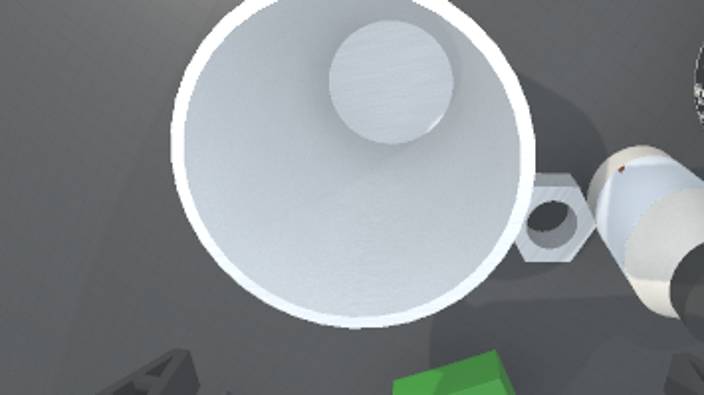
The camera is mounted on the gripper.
[request] What's the difference between how far the nut at (566, 231) is and how far the spot at (647, 243) is from the camera, in cm? Digits only.
[reply] 6.2
[request] What depth would a depth sensor at the camera report for the bottle at (681, 245), in cm? Digits only.
[reply] 14.8
[request] From the camera, how far is the cup at (353, 149), in cm? Digits only.
[reply] 21.1
[request] Which of the spot at (357, 40) and the spot at (219, 124) is at the front, depth-wise?
[reply] spot at (219, 124)
